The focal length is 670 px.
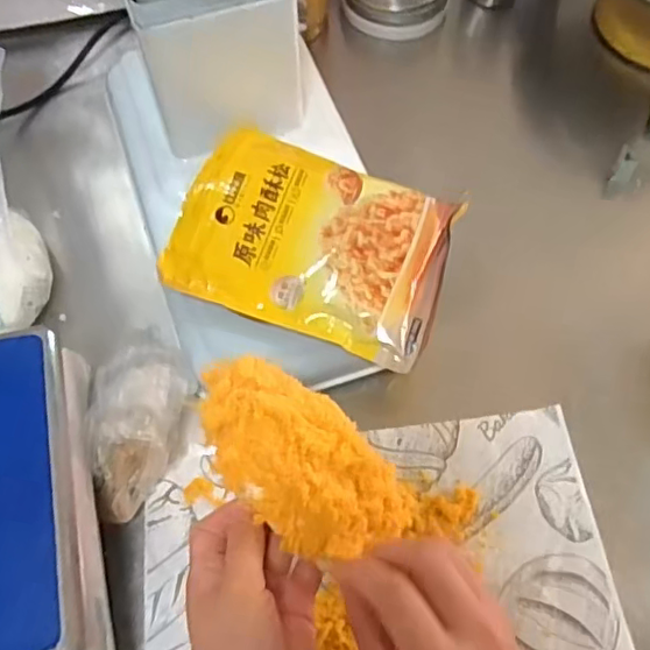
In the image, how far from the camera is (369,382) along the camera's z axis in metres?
0.587

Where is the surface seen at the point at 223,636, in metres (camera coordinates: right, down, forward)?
(-0.050, 0.153, 0.320)

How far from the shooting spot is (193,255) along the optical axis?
56.0 cm

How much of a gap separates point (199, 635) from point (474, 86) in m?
0.794

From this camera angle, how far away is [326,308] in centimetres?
54.6

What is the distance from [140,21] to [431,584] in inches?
17.93

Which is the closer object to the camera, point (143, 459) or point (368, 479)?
point (368, 479)

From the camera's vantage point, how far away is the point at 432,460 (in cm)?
55.2

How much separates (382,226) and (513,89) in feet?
1.522

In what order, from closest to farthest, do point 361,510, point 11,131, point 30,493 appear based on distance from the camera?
point 361,510 → point 30,493 → point 11,131

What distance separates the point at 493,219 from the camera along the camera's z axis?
34.66 inches

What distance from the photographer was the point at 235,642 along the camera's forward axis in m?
0.314

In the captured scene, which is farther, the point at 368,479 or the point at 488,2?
the point at 488,2

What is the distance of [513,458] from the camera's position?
1.811ft

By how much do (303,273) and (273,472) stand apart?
24.1 cm

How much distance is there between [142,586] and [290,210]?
0.323 m

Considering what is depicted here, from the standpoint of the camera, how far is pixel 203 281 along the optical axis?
21.95 inches

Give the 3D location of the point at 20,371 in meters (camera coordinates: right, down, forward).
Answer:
(-0.213, 0.033, 0.472)

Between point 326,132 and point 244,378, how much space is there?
0.367 meters

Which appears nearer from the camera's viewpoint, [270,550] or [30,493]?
[270,550]

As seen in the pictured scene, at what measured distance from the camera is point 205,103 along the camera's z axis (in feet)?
1.975

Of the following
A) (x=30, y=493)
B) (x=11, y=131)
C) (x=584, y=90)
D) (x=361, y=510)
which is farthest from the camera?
(x=584, y=90)

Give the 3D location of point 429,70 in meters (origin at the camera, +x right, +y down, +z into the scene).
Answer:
(0.137, -0.331, 0.898)
